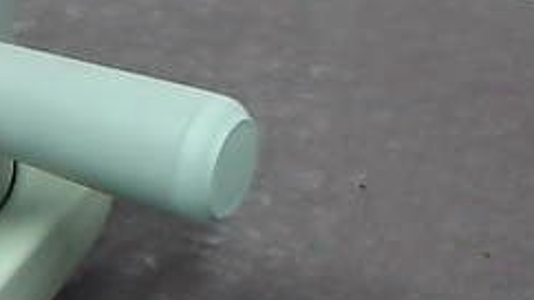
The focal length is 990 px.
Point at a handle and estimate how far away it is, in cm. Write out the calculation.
Location: (159, 144)
Opposite edges: (65, 176), (99, 66)
Size in the image = √((99 - 65)² + (176 - 66)²) = 115 px
Physical size ≈ 2.7 cm
Distance from the camera = focal length × physical size / size in the image = 990 × 2.7 / 115 = 23.2 cm
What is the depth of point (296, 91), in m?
0.533
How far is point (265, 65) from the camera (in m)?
0.557
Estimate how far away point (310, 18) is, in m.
0.628
